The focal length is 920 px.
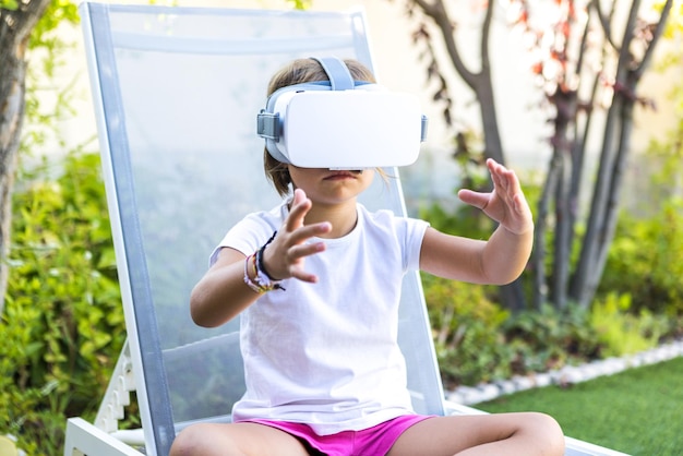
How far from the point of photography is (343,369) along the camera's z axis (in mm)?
2080

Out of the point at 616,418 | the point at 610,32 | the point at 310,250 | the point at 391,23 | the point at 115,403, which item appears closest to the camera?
the point at 310,250

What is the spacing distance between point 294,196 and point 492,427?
2.18 feet

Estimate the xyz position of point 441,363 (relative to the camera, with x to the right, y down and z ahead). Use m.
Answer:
(0.47, 0.64, 4.30)

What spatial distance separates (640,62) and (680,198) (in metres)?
1.84

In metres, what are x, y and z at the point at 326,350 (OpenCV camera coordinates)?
(-0.03, 0.28, 2.07)

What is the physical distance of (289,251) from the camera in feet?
5.30

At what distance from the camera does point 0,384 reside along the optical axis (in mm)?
3258

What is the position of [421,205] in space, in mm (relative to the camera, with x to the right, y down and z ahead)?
(515, -144, 5891)

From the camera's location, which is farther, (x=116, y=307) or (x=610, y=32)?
(x=610, y=32)

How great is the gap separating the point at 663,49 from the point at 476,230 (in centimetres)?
231

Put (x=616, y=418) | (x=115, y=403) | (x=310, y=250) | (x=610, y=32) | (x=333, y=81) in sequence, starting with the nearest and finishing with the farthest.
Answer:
(x=310, y=250), (x=333, y=81), (x=115, y=403), (x=616, y=418), (x=610, y=32)

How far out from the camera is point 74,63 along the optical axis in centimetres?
457

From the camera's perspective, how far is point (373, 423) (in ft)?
6.82

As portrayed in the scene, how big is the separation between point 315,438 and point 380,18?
4.31 meters

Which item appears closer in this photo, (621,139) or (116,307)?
(116,307)

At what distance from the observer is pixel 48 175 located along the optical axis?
3.60 metres

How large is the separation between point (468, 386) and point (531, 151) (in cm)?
265

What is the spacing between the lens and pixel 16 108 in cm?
261

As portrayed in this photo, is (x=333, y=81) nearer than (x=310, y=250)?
No

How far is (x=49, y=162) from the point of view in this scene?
411 centimetres

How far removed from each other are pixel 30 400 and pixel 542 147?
160 inches

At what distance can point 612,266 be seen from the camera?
5805mm
